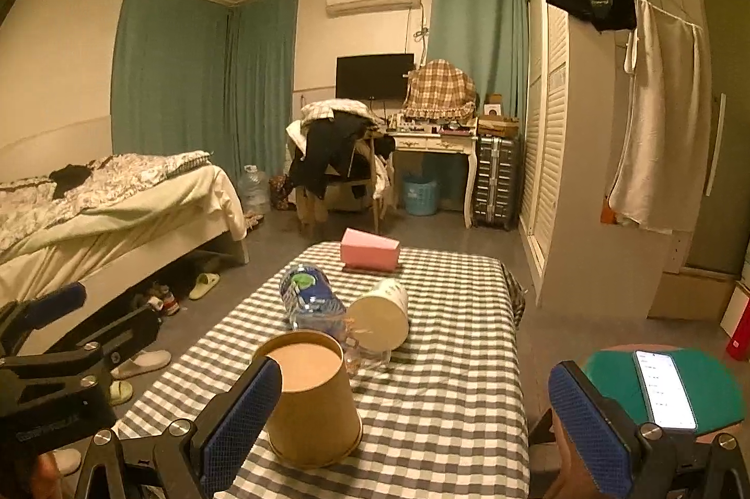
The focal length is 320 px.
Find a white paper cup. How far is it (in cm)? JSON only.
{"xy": [377, 316], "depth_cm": 34.7}
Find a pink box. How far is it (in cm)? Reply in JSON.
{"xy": [362, 250], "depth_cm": 54.3}
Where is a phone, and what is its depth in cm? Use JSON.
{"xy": [665, 394], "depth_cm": 30.9}
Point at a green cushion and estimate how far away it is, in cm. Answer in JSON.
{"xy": [618, 384], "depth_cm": 35.2}
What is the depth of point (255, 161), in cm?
313.8
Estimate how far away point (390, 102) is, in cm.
254.4
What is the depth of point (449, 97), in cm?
233.7
